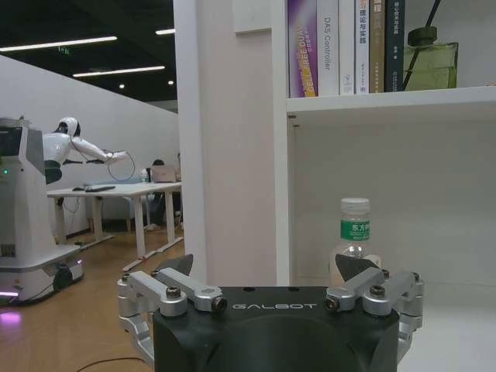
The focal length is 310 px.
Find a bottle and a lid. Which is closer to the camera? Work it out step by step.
Bottle: pixel (435, 70), depth ≈ 47.4 cm
Lid: pixel (353, 205), depth ≈ 42.9 cm
Comparison: 42.9 < 47.4
Answer: lid
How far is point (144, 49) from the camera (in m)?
5.907
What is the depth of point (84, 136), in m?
4.250
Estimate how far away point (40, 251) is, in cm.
225.7
